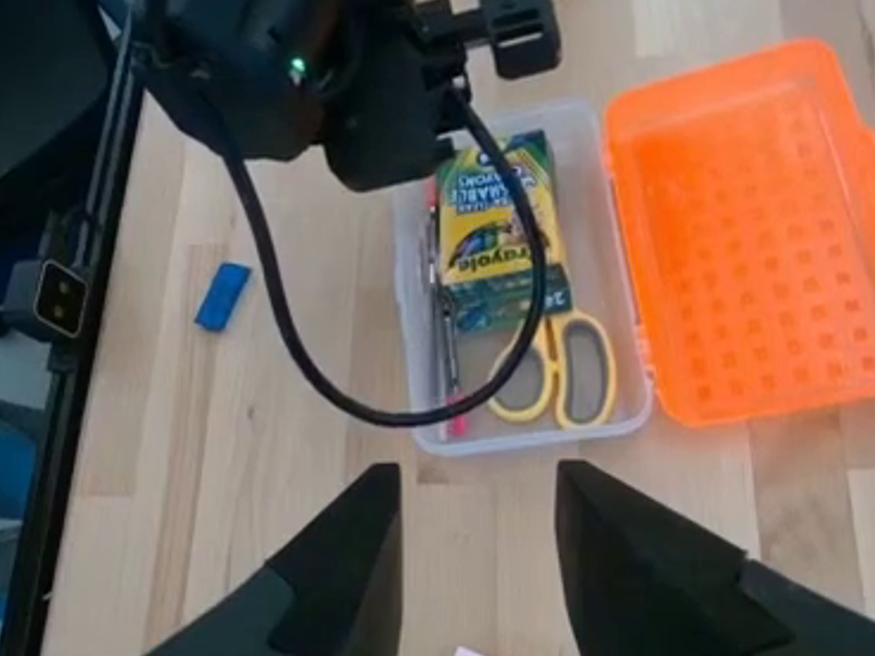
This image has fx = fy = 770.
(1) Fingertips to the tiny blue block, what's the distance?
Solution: approx. 0.445 meters
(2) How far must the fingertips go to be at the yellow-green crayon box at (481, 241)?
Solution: approx. 0.362 meters
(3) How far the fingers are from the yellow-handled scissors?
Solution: approx. 0.352 meters
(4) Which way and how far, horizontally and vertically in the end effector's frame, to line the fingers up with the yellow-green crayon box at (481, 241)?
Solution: right 0.029 meters, down 0.035 meters
